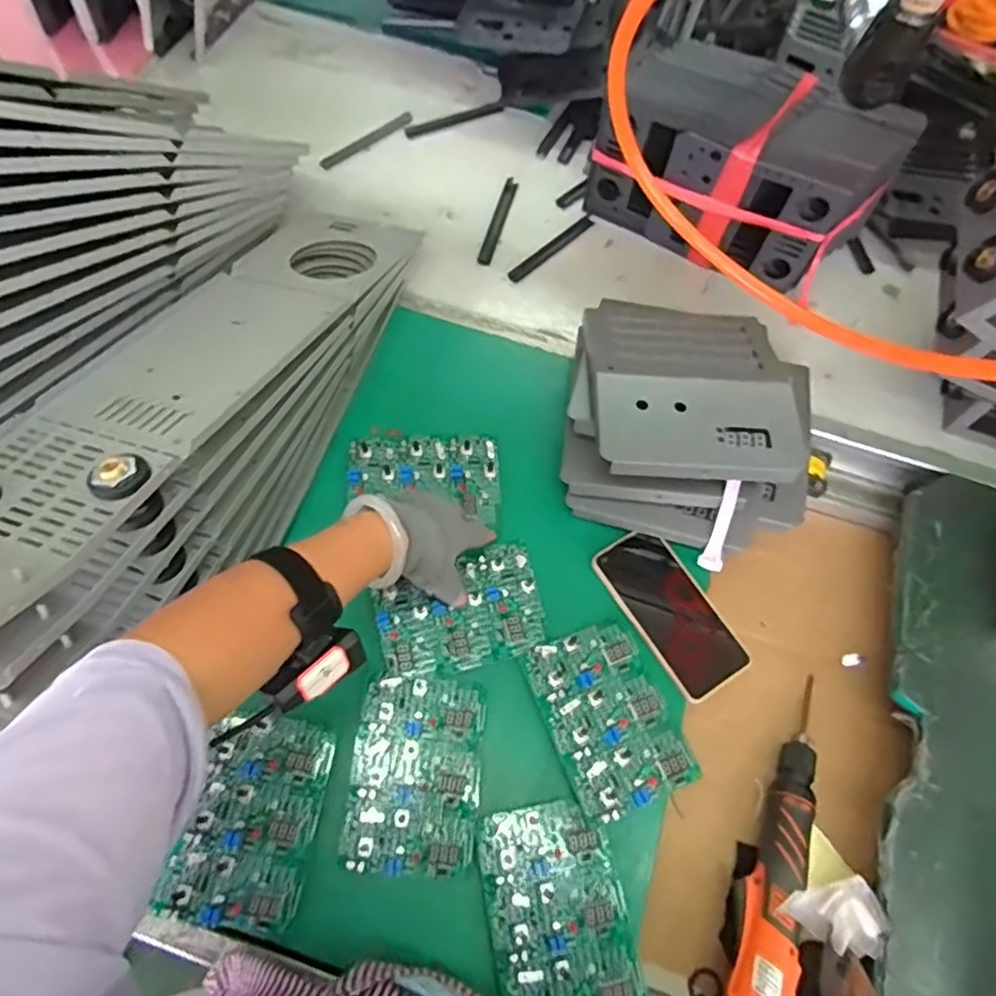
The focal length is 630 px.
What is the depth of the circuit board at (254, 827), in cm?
49.7
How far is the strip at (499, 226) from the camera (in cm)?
79.8
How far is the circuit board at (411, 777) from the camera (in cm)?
51.7
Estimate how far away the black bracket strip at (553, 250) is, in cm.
78.7
